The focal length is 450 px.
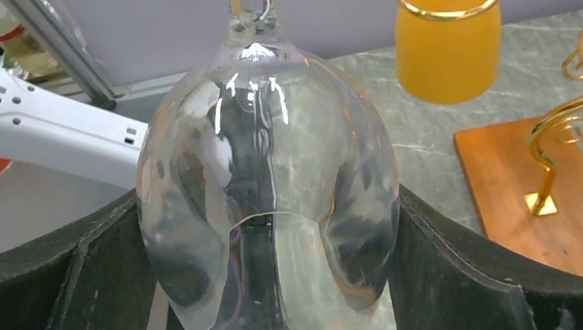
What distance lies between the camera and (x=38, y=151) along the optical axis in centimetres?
35.8

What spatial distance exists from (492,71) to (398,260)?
0.897 feet

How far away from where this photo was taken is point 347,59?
66.1 centimetres

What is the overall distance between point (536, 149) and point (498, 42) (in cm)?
10.2

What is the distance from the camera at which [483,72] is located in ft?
1.113

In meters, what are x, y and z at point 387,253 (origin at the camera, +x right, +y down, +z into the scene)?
(0.023, 0.021, 0.110)

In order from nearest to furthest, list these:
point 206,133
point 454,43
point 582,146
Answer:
point 206,133
point 454,43
point 582,146

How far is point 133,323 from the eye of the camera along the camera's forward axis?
0.397 ft

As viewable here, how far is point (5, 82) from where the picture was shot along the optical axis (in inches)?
13.58

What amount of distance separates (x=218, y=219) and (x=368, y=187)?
0.032 metres

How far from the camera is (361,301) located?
0.346ft

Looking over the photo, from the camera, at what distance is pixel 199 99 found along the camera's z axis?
9.1cm

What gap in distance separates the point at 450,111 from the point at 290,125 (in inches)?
20.57

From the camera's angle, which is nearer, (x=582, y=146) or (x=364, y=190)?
(x=364, y=190)

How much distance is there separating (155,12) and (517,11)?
52.4cm

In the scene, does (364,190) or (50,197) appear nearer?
(364,190)

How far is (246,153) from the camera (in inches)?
3.44

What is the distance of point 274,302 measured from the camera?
0.095 metres

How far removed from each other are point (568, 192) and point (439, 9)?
0.910 feet

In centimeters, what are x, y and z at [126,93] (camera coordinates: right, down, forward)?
(-27.6, -12.1, 74.0)

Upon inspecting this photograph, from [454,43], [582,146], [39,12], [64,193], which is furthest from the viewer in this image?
[64,193]

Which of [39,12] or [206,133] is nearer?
[206,133]

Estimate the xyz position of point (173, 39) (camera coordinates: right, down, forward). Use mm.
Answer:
(-185, -195, 683)
